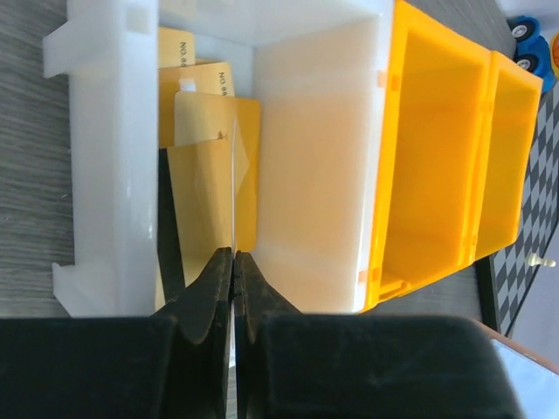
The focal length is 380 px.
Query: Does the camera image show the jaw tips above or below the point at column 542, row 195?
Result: The jaw tips appear below the point at column 542, row 195 in the camera image.
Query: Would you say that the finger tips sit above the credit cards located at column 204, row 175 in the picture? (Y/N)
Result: N.
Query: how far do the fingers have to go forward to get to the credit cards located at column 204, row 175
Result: That'd be 5 cm.
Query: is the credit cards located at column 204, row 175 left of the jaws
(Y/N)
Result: Y
